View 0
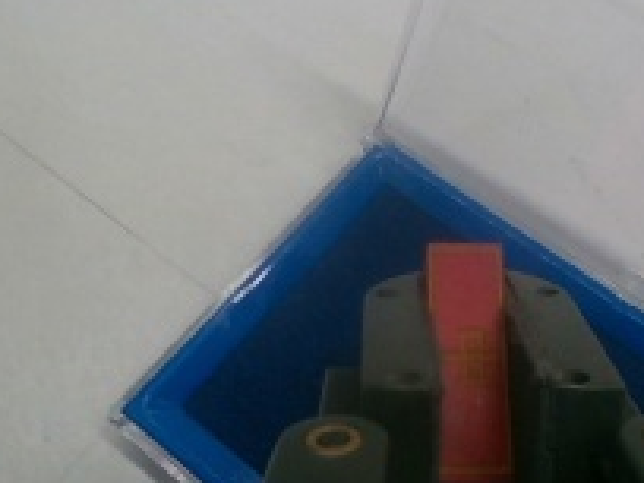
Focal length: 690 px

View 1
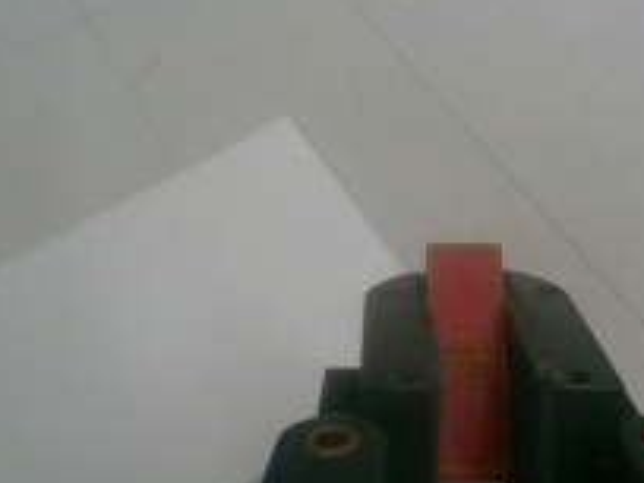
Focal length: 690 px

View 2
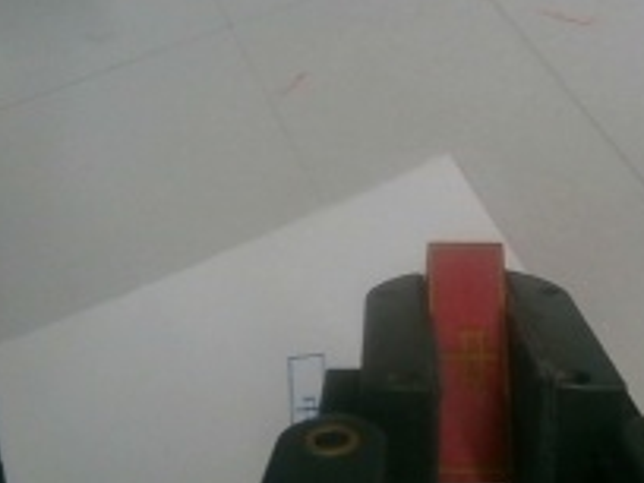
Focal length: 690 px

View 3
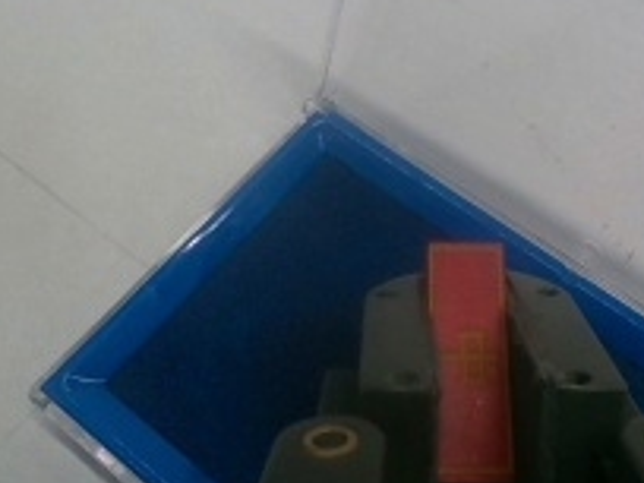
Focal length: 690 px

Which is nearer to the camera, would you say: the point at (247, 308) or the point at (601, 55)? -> The point at (247, 308)
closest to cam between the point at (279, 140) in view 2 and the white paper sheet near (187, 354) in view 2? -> The white paper sheet near (187, 354) in view 2
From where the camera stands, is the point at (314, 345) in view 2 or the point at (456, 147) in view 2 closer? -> The point at (314, 345) in view 2
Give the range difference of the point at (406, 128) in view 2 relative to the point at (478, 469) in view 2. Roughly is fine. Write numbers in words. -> One hundred forty-four millimetres
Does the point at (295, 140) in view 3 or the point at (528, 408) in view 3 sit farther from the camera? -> The point at (295, 140) in view 3
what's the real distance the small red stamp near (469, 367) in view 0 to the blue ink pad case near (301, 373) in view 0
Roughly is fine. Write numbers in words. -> Fifty-three millimetres
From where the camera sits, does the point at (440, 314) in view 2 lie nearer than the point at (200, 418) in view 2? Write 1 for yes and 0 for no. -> 1
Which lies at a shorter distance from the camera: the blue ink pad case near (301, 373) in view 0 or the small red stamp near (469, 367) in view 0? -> The small red stamp
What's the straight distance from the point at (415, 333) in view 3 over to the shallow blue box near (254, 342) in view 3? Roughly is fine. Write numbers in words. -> Fifty-two millimetres
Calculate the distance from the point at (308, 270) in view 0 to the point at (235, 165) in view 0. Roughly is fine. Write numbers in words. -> Forty-five millimetres
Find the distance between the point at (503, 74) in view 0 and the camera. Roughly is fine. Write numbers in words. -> One hundred ninety-one millimetres
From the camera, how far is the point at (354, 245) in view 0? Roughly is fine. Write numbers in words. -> One hundred fifty-one millimetres
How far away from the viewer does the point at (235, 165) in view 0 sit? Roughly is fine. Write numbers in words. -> One hundred eighty-one millimetres
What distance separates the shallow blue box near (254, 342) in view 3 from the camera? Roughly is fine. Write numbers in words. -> One hundred thirty-three millimetres
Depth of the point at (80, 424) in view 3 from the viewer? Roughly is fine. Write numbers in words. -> One hundred twenty-eight millimetres
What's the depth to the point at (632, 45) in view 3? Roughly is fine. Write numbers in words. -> One hundred seventy-nine millimetres
